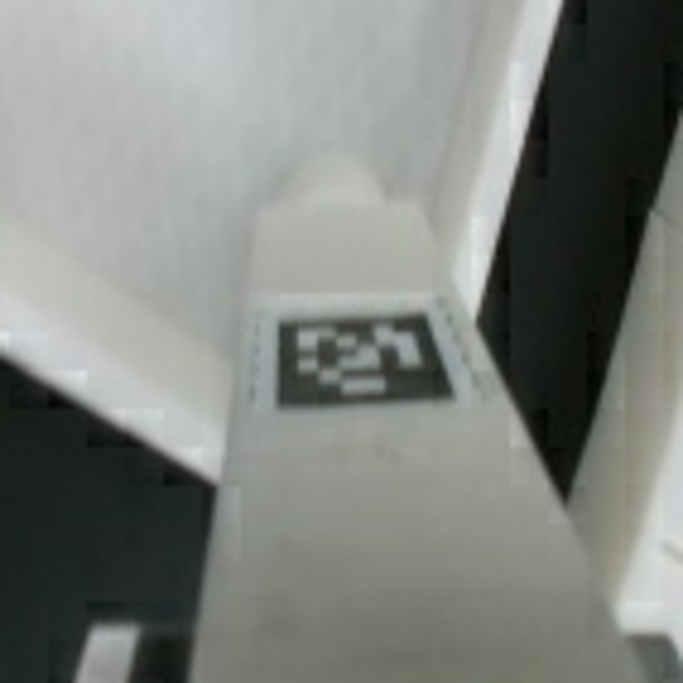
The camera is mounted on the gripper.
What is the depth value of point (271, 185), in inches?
6.8 in
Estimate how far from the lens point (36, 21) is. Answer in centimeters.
16.3 cm
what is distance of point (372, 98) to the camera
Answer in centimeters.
17.0 cm
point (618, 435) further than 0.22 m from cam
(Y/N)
N
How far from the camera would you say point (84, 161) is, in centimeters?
16.9 cm
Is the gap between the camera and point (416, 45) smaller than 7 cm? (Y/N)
N
